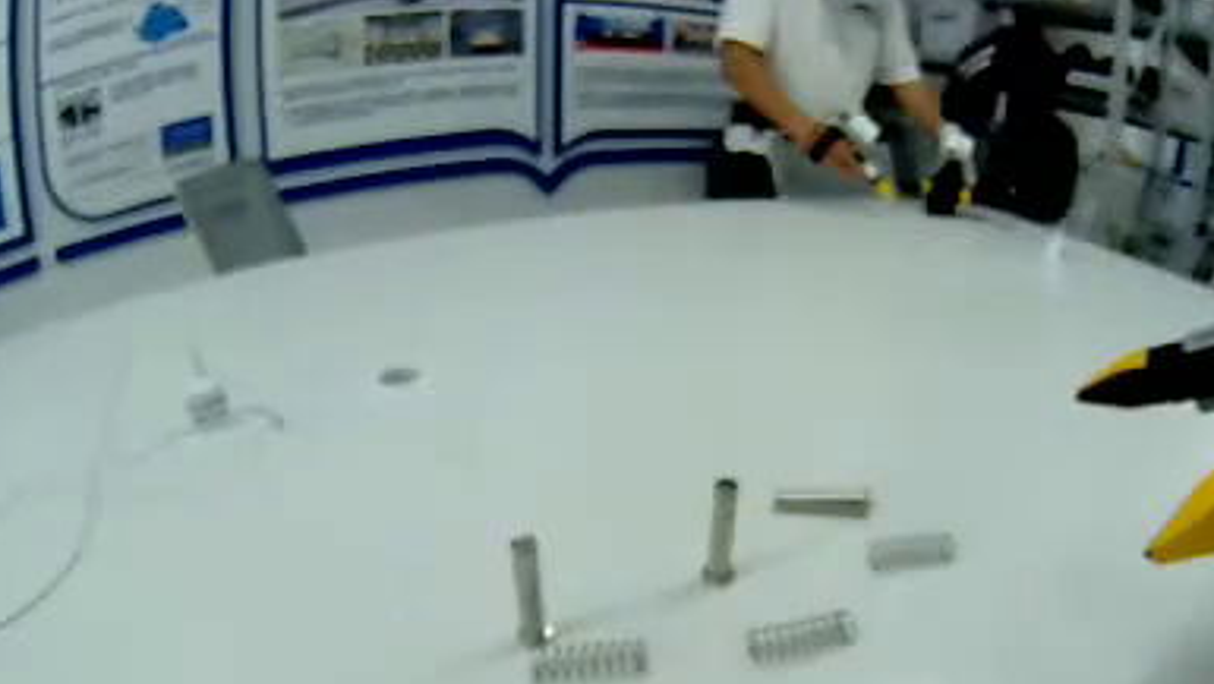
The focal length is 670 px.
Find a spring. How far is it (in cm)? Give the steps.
Position in the image: (584, 657)
Opposite edges: (533, 665), (649, 656)
Apparent span = √((649 - 533)² + (665 - 656)²) = 116 px
Actual span ≈ 5.3 cm
Depth = focal length × actual span / apparent span = 670 × 5.3 / 116 = 30.6 cm
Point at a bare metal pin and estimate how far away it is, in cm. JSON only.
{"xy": [717, 575], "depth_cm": 33.8}
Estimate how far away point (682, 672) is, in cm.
28.8
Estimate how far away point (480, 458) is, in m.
0.44
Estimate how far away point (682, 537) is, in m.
0.37
